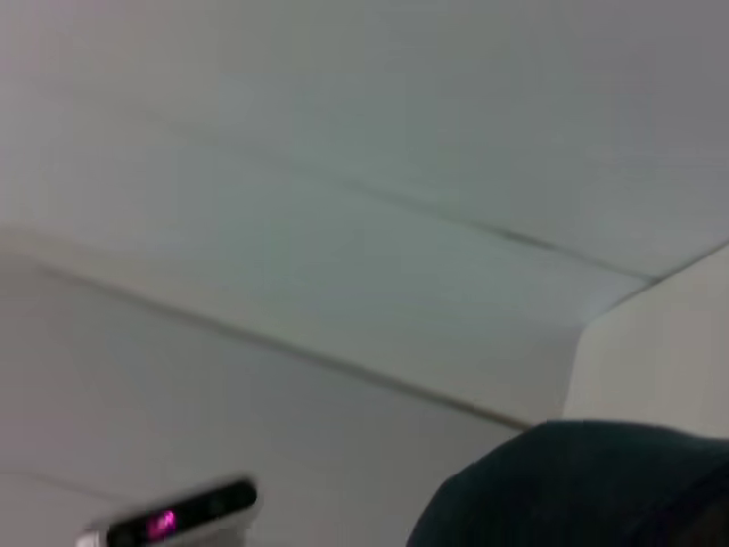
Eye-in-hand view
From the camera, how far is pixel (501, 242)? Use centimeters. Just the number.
53.2

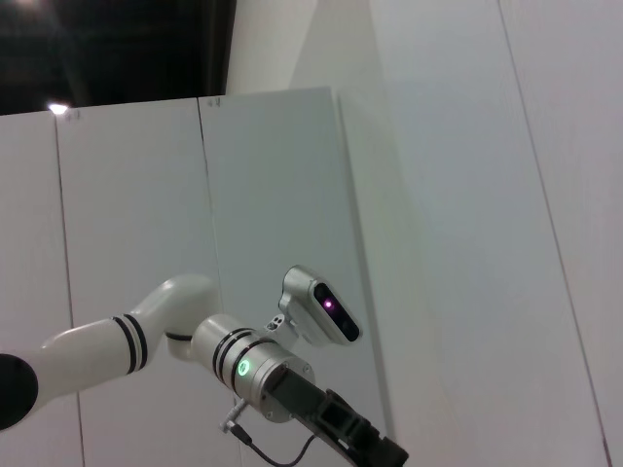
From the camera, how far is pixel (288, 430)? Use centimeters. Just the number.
119.3

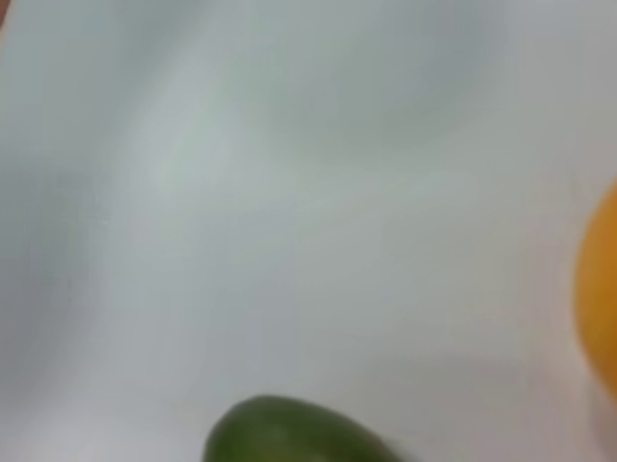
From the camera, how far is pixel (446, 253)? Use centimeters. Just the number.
30.7

